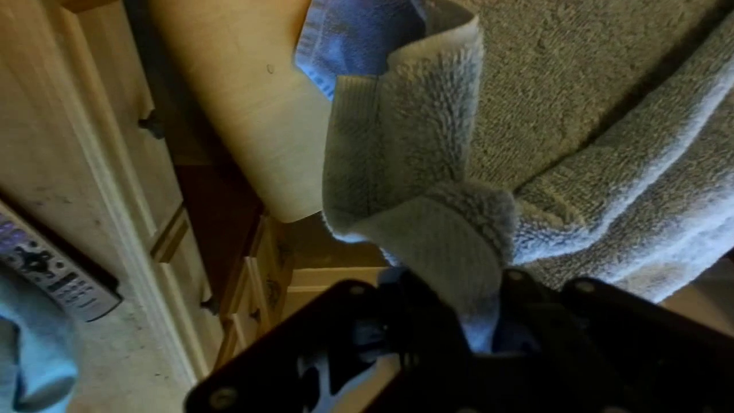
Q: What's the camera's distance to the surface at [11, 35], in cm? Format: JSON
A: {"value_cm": 30.9}
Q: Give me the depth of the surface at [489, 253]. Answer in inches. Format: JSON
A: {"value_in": 5.1}
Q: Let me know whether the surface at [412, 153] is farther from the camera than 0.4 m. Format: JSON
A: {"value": false}
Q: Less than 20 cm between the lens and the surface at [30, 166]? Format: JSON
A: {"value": false}
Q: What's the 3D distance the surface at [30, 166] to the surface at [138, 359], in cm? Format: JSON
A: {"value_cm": 27.1}
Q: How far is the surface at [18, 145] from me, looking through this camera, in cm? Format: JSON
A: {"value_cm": 35.3}
